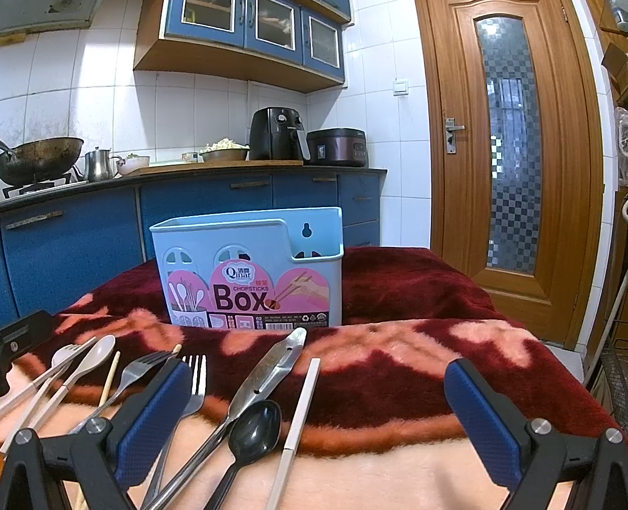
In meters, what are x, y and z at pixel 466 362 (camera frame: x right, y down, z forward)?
(0.057, 0.039, 0.098)

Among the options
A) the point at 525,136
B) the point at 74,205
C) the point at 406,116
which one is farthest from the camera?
the point at 406,116

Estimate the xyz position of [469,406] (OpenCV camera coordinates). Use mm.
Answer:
(52, 49, 83)

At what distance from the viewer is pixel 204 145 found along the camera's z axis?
4.335 feet

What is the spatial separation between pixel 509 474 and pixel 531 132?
1501 mm

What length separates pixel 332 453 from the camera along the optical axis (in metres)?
0.134

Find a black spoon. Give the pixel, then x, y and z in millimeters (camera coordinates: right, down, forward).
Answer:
(256, 426), at (-30, 89, 140)

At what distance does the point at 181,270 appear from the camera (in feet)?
0.911

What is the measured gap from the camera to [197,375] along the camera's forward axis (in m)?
0.198

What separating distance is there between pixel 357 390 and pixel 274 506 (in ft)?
0.326

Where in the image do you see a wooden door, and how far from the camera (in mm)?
(511,147), 1133 mm

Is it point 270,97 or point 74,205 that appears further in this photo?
point 270,97

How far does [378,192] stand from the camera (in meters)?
1.590

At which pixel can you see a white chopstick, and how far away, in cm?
[296,421], 15.2 cm

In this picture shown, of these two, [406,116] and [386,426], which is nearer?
[386,426]

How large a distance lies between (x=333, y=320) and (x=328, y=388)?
0.344 feet

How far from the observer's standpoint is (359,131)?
4.782 ft

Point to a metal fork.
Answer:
(194, 403)

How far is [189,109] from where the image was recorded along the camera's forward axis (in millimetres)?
1224

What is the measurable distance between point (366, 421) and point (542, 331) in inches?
59.27

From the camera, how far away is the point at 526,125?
1055mm
